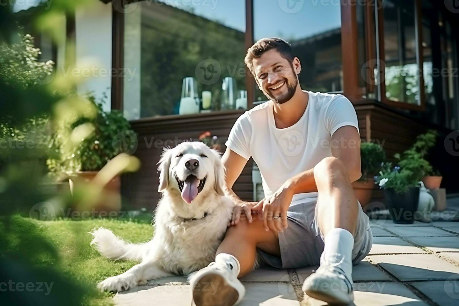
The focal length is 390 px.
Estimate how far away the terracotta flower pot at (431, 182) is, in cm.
504.3
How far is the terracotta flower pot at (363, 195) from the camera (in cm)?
463.7
